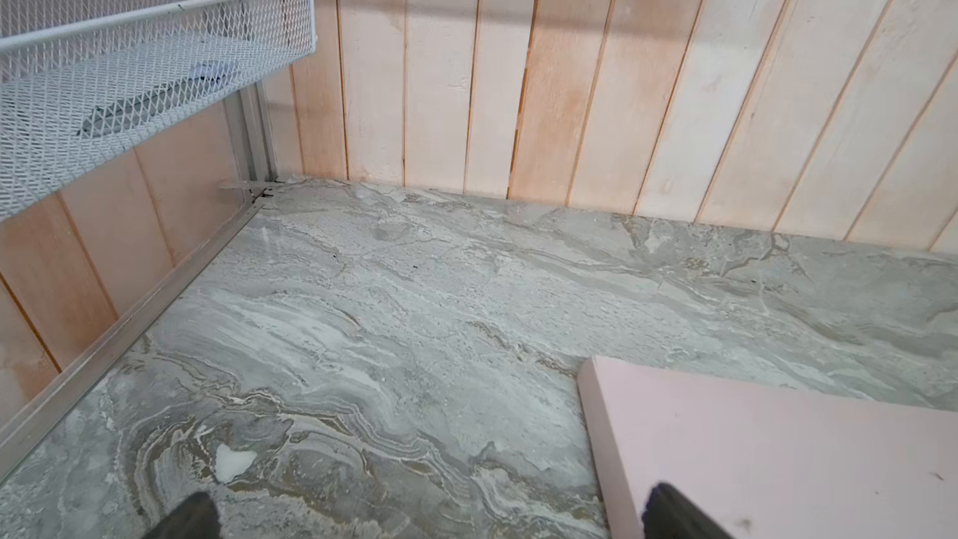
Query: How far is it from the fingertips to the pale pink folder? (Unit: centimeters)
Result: 26.7cm.
